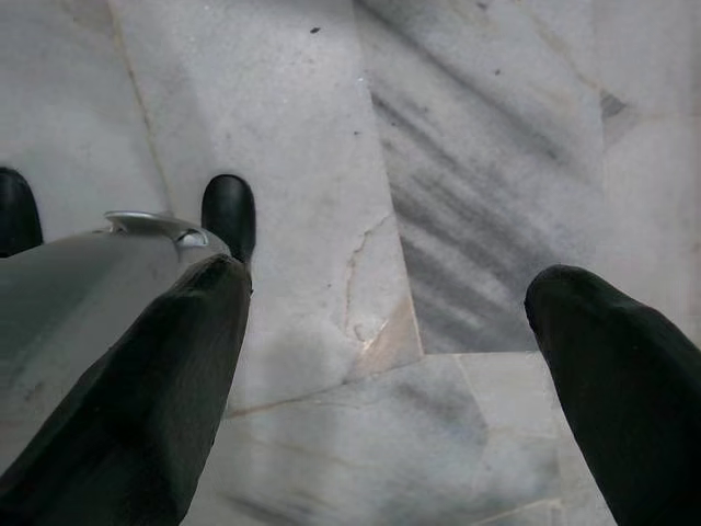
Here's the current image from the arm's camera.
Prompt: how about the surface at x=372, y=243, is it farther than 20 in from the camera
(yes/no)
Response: yes

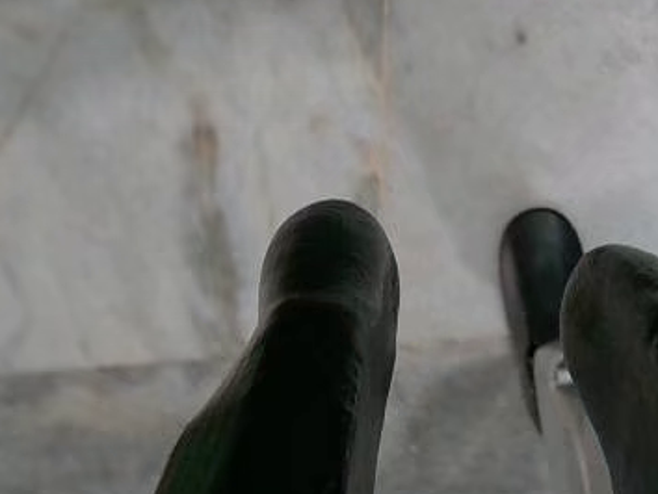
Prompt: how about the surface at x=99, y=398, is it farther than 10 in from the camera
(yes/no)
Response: yes

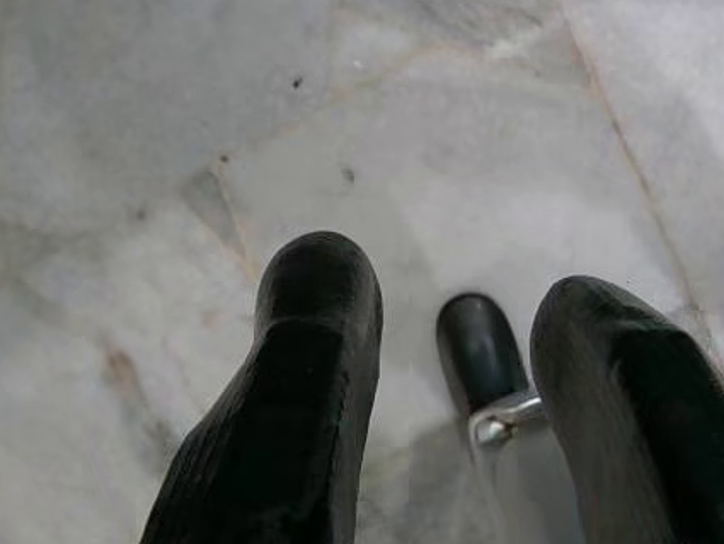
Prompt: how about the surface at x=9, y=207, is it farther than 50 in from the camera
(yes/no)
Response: no

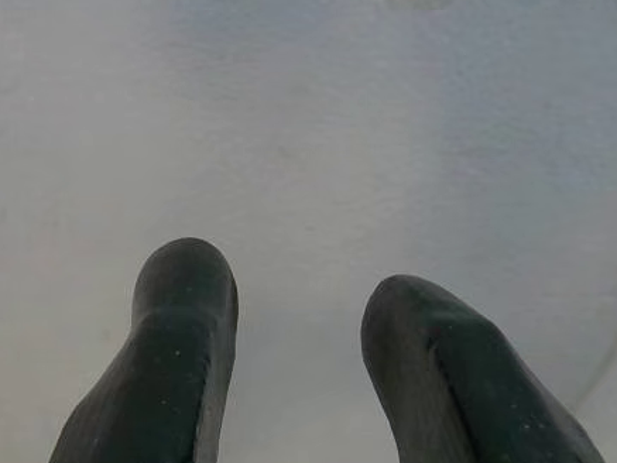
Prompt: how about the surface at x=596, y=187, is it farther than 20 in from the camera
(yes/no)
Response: no

